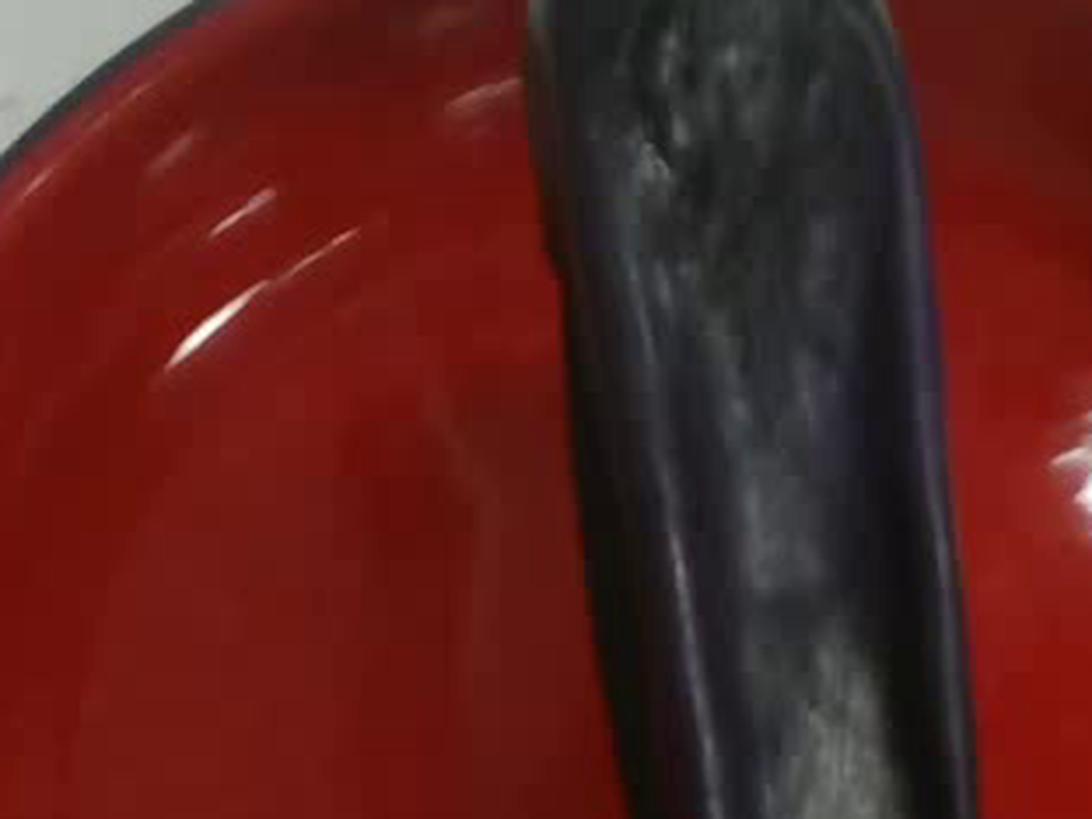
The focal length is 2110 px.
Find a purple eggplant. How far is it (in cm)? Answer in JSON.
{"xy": [719, 89], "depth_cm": 17.6}
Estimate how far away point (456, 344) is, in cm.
31.0
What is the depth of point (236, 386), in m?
0.31
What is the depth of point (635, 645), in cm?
17.5
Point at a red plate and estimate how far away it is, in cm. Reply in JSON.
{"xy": [180, 729], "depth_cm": 30.5}
